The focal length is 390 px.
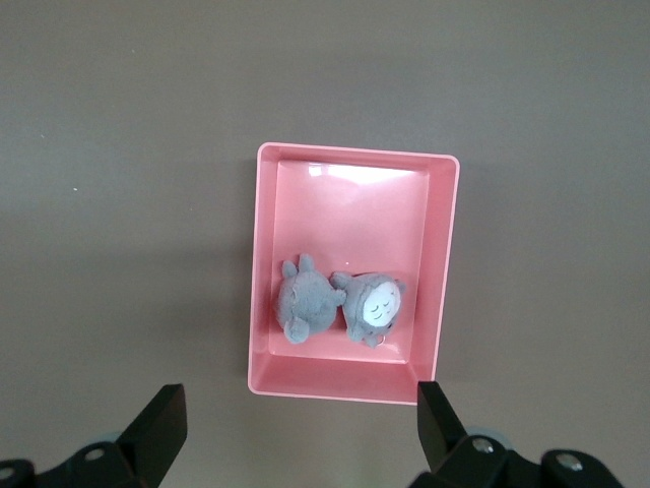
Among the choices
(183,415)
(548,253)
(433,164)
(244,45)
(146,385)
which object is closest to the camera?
(183,415)

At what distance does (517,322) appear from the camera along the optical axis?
1.950 feet

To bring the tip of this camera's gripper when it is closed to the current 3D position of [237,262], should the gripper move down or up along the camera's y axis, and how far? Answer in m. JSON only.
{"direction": "up", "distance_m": 0.034}

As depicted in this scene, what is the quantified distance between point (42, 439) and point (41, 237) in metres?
0.336

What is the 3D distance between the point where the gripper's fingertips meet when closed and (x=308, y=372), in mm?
424

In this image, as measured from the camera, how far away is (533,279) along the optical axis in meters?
0.583

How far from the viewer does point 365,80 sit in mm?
545

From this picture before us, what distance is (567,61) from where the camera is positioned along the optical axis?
0.535 metres

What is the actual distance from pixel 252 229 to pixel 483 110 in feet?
1.215

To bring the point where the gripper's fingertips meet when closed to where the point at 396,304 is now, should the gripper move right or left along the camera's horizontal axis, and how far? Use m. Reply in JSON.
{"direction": "right", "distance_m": 0.106}

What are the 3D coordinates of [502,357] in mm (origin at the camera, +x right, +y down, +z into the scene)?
(270, 172, 603)

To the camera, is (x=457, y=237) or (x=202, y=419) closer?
(x=457, y=237)

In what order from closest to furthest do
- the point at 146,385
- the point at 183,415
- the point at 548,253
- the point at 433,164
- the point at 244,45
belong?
1. the point at 183,415
2. the point at 433,164
3. the point at 244,45
4. the point at 548,253
5. the point at 146,385

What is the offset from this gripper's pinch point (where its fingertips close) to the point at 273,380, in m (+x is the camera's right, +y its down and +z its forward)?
(-0.063, 0.126, 0.377)

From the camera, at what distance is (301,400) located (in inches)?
24.41

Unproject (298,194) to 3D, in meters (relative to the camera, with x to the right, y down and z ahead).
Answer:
(-0.043, -0.074, 0.572)

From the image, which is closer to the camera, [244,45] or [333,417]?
[244,45]

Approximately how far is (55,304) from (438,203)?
59.2 cm

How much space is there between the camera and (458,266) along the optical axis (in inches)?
22.95

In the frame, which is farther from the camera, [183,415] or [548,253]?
[548,253]

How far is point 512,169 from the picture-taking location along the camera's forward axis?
559 millimetres

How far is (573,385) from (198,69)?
0.734m

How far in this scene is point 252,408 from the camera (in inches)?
24.54

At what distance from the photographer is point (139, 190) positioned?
0.573m

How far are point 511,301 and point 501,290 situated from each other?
0.024m

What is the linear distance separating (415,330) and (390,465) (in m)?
0.235

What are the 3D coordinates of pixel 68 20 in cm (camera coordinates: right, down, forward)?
(-35.8, -31.0, 53.8)
